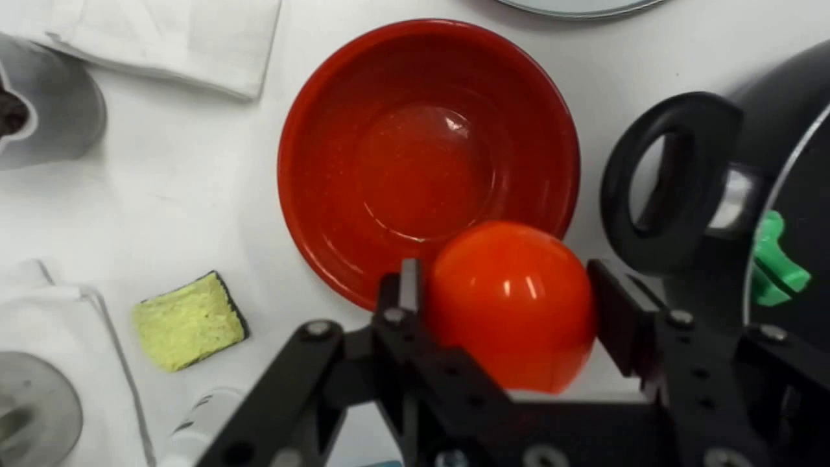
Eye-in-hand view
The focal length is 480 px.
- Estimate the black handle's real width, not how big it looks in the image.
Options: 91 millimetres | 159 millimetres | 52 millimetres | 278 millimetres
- 52 millimetres
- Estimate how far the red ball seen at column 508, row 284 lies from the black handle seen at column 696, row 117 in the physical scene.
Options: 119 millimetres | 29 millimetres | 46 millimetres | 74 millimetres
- 119 millimetres
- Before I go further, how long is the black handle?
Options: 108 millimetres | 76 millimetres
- 76 millimetres
